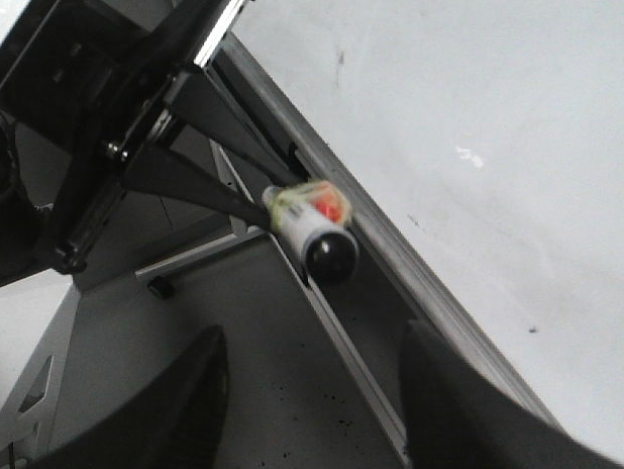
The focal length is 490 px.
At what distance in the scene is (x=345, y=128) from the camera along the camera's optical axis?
1.214 feet

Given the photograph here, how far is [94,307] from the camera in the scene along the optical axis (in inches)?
53.42

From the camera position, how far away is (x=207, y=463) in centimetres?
10.1

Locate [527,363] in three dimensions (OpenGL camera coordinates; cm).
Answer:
(10.9, -6.5, -25.2)

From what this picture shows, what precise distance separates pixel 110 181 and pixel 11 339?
293 mm

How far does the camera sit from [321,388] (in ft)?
3.724

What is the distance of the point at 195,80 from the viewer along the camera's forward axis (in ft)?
0.678

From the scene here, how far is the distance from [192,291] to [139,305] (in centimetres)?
14.1

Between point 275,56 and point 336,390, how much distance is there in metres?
0.853

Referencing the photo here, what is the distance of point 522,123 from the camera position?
273mm

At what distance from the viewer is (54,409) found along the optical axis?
485mm

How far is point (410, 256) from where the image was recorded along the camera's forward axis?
30.9cm

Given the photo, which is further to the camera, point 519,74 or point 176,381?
point 519,74

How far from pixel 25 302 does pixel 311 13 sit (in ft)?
1.166

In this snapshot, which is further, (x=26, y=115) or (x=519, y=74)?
(x=519, y=74)

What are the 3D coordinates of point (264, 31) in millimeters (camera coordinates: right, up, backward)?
(-45, 191, -467)

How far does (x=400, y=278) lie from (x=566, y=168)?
0.111m

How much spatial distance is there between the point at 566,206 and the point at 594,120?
1.77 inches

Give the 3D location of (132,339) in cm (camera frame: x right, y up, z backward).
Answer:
(-45.8, -26.7, -128.3)

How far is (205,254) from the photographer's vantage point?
4.523 ft

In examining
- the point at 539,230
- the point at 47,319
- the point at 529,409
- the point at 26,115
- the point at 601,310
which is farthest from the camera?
the point at 47,319

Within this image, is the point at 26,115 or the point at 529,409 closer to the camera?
the point at 529,409

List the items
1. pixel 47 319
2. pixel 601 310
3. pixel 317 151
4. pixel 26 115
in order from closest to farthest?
pixel 26 115 < pixel 601 310 < pixel 317 151 < pixel 47 319
